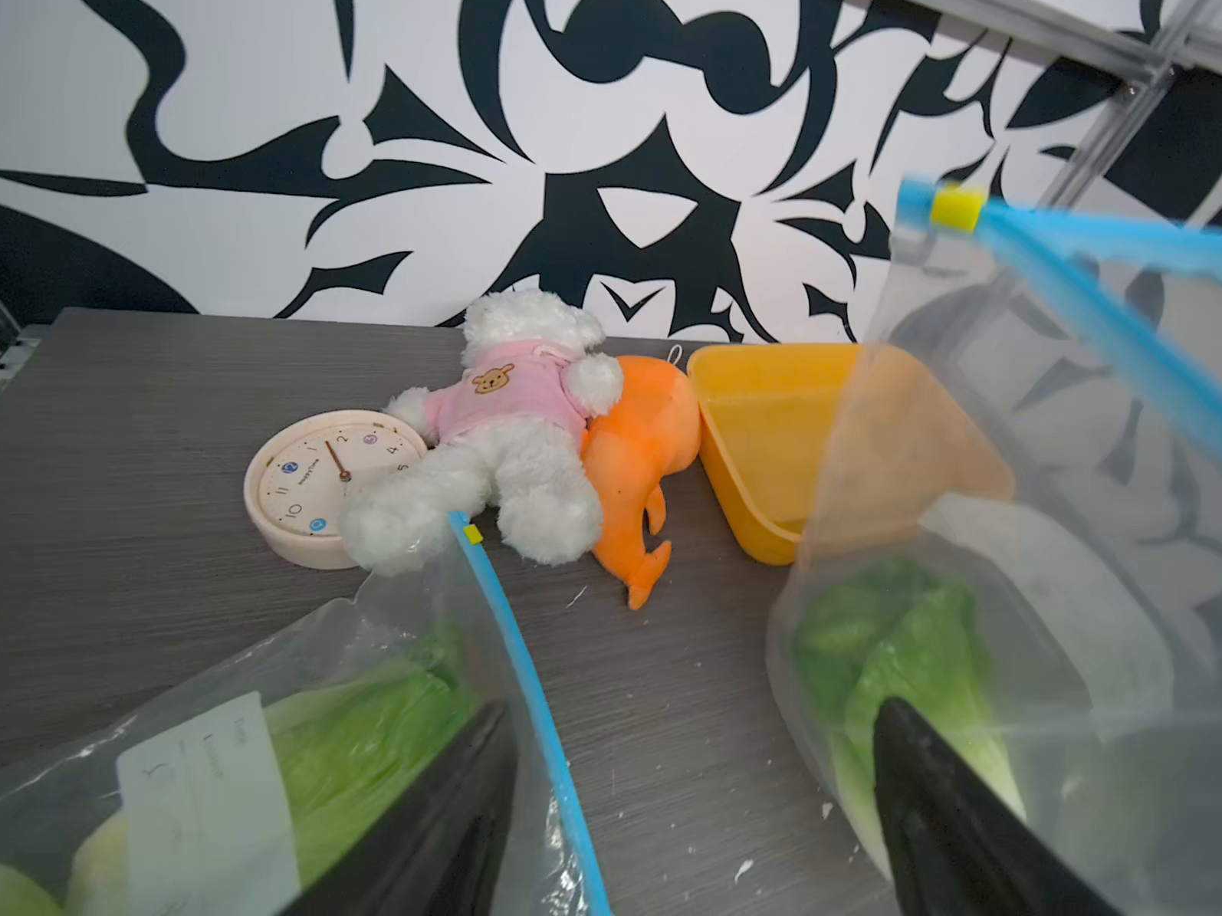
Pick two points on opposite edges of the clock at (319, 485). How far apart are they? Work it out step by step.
Physical size ≈ 12.5 cm
Edges: (277, 553), (367, 411)
Size in pixels = √((367 − 277)² + (553 − 411)²) = 168 px
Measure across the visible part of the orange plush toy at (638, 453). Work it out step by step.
Physical size ≈ 18.8 cm
Edges: (608, 570), (663, 361)
Size in pixels = √((663 − 608)² + (570 − 361)²) = 216 px
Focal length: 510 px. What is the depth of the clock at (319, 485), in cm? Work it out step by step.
Distance from the camera = focal length × physical size / size in pixels = 510 × 12.5 / 168 = 37.9 cm
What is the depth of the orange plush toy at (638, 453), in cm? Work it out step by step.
Distance from the camera = focal length × physical size / size in pixels = 510 × 18.8 / 216 = 44.4 cm
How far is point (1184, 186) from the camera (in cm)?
62.1
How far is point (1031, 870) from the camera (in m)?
0.060
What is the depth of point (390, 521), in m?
0.335
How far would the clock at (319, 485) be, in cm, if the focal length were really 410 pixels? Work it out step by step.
Distance from the camera = focal length × physical size / size in pixels = 410 × 12.5 / 168 = 30.5 cm
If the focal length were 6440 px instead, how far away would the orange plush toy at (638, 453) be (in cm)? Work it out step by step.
Distance from the camera = focal length × physical size / size in pixels = 6440 × 18.8 / 216 = 560.5 cm
